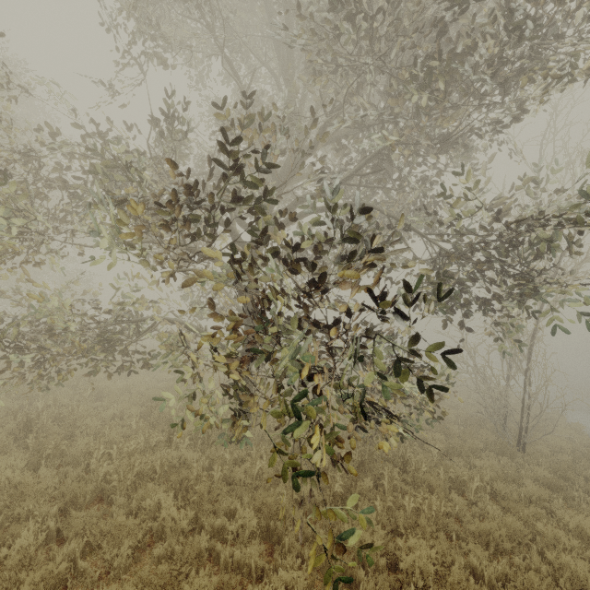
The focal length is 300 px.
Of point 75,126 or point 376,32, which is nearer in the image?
point 376,32

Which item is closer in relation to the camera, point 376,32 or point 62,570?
point 62,570

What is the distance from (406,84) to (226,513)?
27.2 feet

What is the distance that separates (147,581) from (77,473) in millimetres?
3279

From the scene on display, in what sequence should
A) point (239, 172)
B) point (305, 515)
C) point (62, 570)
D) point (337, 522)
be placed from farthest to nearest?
point (305, 515) → point (337, 522) → point (62, 570) → point (239, 172)

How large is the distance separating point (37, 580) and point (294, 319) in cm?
422

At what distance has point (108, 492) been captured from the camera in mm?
5578

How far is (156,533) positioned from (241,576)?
5.09 feet

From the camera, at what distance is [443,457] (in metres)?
9.98

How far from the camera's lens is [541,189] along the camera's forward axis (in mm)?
6105

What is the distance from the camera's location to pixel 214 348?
3.27 metres

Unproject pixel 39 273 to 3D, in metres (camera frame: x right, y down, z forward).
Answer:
(-19.39, -1.64, 22.36)

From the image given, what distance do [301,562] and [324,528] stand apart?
72 cm

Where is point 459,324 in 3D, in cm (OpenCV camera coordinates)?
(397, 72, 712)

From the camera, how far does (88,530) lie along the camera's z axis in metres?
4.57

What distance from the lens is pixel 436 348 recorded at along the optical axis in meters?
2.95

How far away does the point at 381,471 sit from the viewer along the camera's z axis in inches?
279

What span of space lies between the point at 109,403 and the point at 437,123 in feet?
38.8

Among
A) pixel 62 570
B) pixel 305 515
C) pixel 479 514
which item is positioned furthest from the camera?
pixel 479 514

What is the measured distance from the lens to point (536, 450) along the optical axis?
10.9m

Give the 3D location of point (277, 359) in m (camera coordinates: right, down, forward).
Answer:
(-0.21, 0.77, 3.52)

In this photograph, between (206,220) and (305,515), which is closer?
(206,220)

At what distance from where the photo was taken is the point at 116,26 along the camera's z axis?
19.1ft
